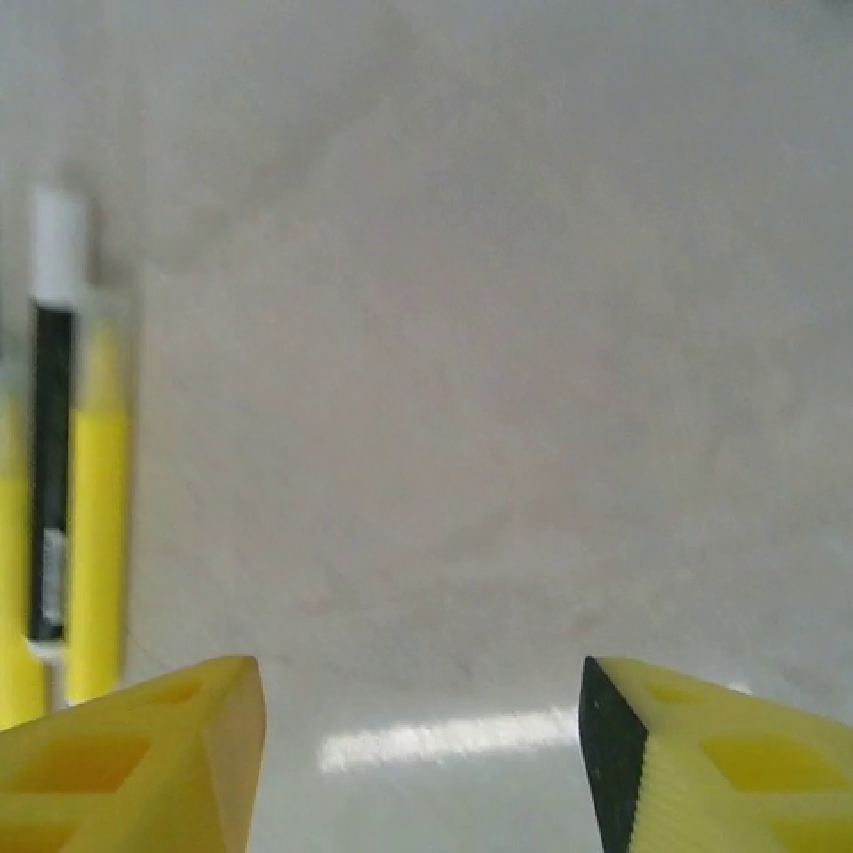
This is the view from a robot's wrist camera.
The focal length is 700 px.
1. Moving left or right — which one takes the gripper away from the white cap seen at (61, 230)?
right
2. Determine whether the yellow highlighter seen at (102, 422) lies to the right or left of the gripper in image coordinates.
left
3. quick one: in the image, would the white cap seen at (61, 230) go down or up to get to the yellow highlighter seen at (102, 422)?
down
